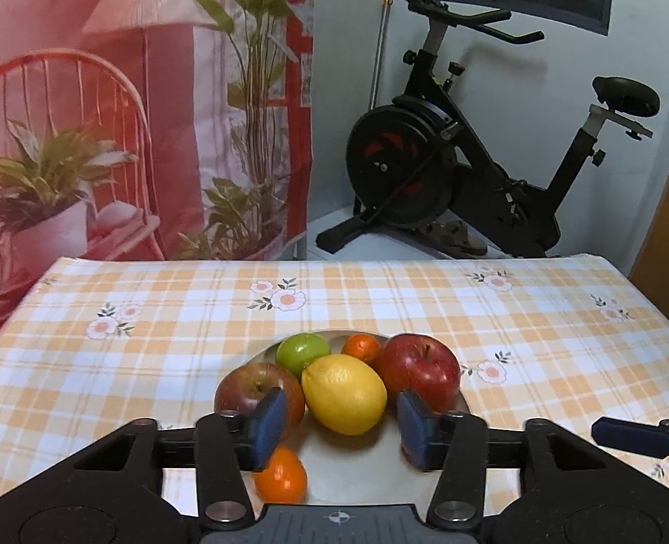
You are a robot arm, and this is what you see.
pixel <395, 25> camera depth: 141 centimetres
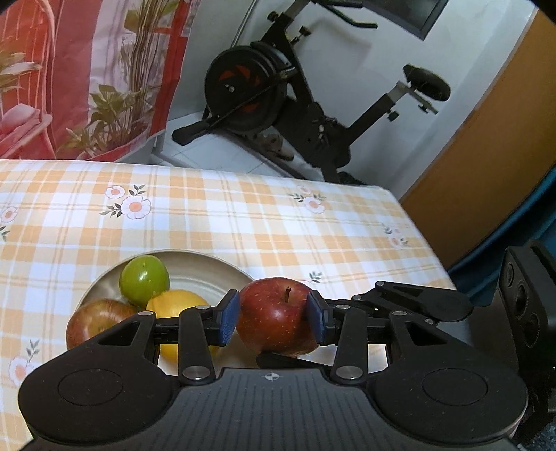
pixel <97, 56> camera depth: 38 centimetres
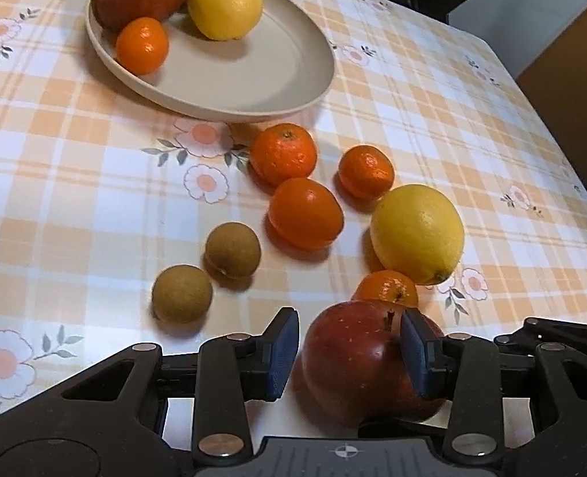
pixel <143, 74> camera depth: 25 centimetres
